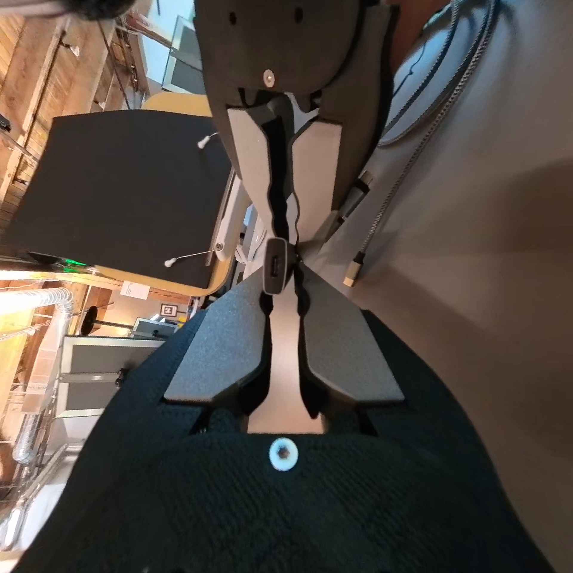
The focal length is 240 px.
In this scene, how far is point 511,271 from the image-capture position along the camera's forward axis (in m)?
0.10

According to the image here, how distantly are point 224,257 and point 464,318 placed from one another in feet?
1.00

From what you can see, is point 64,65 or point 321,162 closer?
point 321,162

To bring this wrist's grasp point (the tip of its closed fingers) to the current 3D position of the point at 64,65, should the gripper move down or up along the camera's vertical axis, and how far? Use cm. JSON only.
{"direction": "up", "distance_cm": 350.4}

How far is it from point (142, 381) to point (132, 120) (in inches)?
21.48

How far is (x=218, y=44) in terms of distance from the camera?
0.10 meters

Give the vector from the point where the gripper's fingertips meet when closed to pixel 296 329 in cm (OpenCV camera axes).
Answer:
(1.2, 6.3, 11.8)

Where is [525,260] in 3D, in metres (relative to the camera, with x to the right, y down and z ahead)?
(0.099, -0.011, 0.100)

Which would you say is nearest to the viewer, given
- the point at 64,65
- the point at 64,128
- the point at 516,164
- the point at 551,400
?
the point at 551,400

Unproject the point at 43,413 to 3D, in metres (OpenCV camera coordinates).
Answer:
(-4.492, 2.355, 4.448)

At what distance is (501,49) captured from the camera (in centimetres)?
13.2

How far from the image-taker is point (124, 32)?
15.422 feet

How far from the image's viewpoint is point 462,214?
0.13 m

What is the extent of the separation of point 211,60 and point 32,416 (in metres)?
6.58

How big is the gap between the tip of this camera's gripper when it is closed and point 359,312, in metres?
0.07

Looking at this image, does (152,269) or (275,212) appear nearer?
(275,212)

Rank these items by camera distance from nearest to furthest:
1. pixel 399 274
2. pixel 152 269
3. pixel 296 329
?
pixel 399 274
pixel 296 329
pixel 152 269

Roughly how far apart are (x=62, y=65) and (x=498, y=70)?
6.19 meters

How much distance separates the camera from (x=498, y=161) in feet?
0.39

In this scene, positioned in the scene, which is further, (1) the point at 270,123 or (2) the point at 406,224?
(2) the point at 406,224

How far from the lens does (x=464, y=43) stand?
15.6 centimetres

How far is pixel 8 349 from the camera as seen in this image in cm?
392.0

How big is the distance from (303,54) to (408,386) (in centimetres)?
11.8

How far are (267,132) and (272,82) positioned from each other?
0.03 meters

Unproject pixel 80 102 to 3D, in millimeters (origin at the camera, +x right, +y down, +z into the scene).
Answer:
(-3551, -3170, 4148)

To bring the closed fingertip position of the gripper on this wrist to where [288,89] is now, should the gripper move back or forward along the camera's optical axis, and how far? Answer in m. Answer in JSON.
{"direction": "back", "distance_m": 0.053}

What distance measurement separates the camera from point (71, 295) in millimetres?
4332
